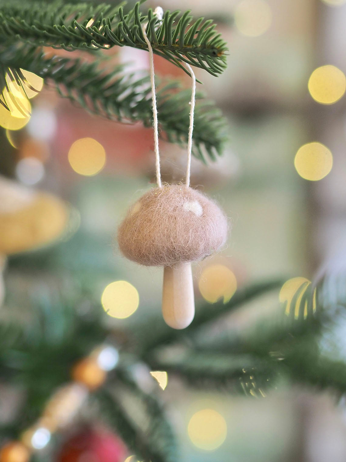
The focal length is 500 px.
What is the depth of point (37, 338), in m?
0.316
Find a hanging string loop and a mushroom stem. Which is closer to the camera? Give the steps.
Hanging string loop: pixel (153, 99), depth: about 21.2 cm
Mushroom stem: pixel (178, 295), depth: about 23.6 cm
Depths: 21.2 < 23.6
Closer to the camera: hanging string loop
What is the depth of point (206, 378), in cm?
32.6
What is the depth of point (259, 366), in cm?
31.0
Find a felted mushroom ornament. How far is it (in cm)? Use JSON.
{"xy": [173, 226], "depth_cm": 22.2}
